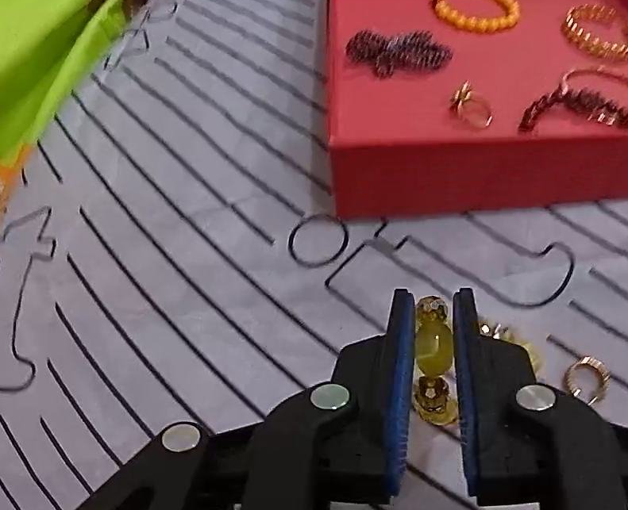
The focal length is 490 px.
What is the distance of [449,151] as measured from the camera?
6.64 inches

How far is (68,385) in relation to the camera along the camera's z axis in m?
0.182

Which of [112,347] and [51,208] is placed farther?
[51,208]

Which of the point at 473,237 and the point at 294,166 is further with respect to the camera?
the point at 294,166

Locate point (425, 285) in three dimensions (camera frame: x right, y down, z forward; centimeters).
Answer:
(4.4, 1.3, 19.3)

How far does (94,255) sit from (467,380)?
0.601ft

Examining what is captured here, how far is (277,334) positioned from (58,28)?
26.8 centimetres

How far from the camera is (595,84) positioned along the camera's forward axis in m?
0.244

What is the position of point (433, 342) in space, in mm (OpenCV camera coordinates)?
(30, 23, 123)

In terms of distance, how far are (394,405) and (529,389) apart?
0.024 m

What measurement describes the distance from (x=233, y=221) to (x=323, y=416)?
14.9cm

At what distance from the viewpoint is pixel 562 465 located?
0.060 m

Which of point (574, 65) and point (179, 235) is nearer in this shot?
point (179, 235)

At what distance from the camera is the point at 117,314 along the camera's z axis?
198 mm

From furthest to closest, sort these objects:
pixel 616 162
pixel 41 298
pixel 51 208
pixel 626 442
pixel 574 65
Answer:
pixel 574 65 > pixel 51 208 > pixel 41 298 > pixel 616 162 > pixel 626 442

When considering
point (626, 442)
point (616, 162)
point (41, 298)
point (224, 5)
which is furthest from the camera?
point (224, 5)

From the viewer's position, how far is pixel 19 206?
23.2cm

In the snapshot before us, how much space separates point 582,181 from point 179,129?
20.2cm

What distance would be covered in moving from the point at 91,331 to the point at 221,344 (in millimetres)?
60

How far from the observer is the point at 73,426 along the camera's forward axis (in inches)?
6.85

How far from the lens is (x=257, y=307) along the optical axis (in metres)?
0.196

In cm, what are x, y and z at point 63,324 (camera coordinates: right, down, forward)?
(-11.3, 3.4, 19.6)

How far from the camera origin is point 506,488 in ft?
0.219
